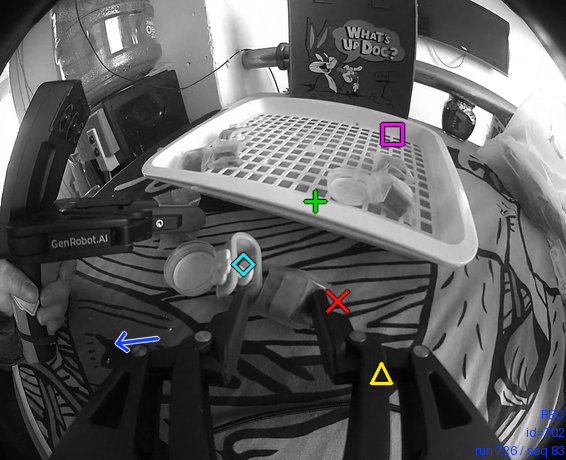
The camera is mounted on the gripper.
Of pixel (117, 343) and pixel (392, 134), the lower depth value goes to pixel (117, 343).
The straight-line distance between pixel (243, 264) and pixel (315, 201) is 5.8 centimetres.
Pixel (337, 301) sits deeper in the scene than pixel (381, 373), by 7.4 centimetres.
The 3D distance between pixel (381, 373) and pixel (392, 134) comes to 31.4 centimetres.
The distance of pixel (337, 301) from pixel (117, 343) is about 15.7 centimetres.
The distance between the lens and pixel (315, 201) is 13.1 centimetres.
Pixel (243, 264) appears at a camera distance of 13.1 centimetres.
